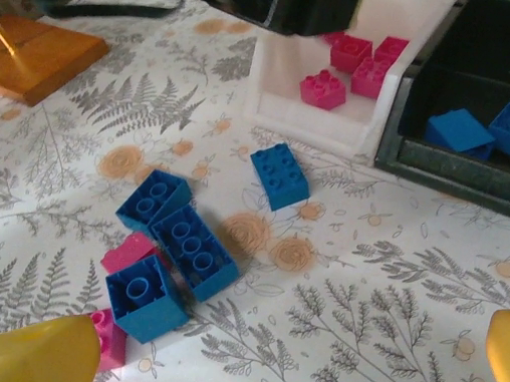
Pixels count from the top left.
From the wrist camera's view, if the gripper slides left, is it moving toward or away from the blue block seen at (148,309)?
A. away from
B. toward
B.
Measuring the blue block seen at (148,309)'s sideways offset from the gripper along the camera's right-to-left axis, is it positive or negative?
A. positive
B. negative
A.
